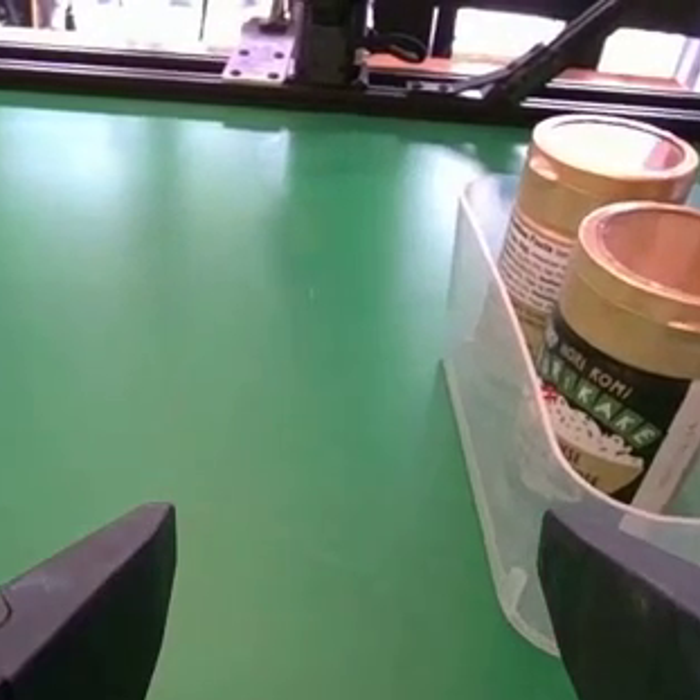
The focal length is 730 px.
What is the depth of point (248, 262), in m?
0.40
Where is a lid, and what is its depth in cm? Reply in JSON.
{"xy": [608, 154], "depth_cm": 23.5}
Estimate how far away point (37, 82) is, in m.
0.58
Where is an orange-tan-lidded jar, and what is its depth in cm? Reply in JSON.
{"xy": [683, 325], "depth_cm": 17.7}
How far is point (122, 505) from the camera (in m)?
0.27
